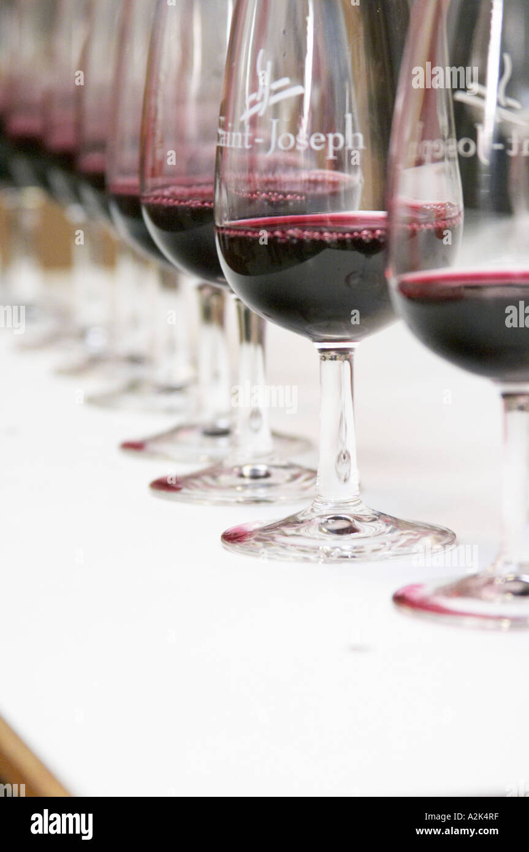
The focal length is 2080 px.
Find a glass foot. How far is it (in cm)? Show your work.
Location: (334, 536)
Opposite edges: (222, 537), (454, 534)
Size in pixels = √((454 - 222)² + (537 - 534)²) = 232 px
Actual size ≈ 6.4 cm
Depth = focal length × actual size / size in pixels = 2080 × 6.4 / 232 = 57.4 cm
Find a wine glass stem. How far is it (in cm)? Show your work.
Location: (251, 389)
Opposite edges: (238, 299), (252, 459)
Size in pixels = √((252 - 238)² + (459 - 299)²) = 161 px
Actual size ≈ 5.2 cm
Depth = focal length × actual size / size in pixels = 2080 × 5.2 / 161 = 67.2 cm
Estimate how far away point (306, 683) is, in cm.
47.3
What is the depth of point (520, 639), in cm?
48.5
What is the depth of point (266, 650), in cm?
49.6
